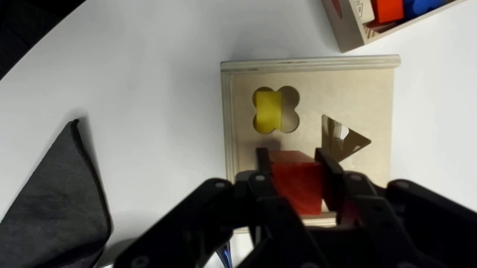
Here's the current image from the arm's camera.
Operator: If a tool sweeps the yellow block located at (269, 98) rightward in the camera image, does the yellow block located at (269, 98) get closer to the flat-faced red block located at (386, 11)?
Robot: Yes.
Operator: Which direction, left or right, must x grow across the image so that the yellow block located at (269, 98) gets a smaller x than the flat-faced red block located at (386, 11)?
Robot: Right.
